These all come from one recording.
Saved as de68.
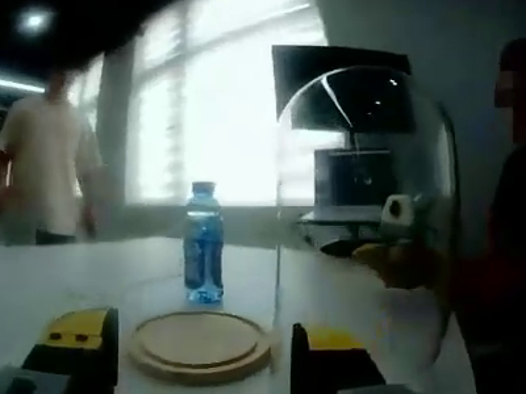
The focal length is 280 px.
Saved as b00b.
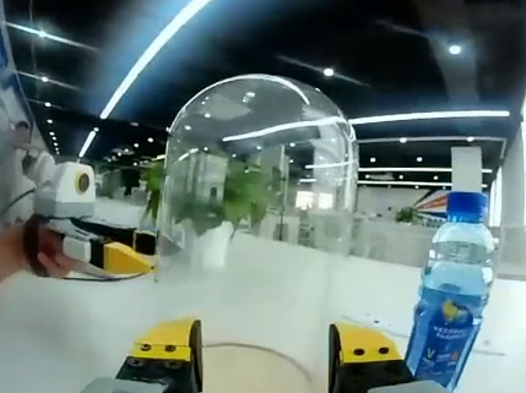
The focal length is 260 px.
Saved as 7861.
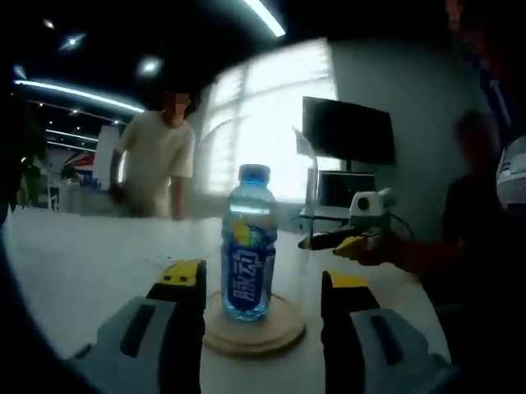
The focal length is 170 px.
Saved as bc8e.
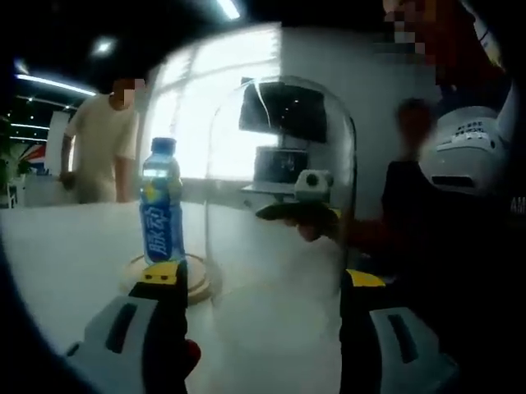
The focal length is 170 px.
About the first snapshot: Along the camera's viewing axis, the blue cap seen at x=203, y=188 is 46.0cm out.
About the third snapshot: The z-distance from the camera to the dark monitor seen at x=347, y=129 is 92.6cm.
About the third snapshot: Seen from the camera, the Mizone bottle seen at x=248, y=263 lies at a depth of 19.1cm.
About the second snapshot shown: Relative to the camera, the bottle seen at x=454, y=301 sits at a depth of 14.7cm.
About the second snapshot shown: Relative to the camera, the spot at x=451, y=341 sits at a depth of 14.1cm.
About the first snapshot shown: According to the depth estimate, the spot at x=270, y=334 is 31.3cm from the camera.
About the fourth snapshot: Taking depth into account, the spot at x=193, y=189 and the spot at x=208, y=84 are 115.6cm apart.
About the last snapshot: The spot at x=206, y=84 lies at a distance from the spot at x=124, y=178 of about 136.1cm.
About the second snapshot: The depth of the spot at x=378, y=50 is 251.1cm.
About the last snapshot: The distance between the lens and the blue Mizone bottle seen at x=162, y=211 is 20.8cm.
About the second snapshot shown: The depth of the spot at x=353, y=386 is 6.0cm.
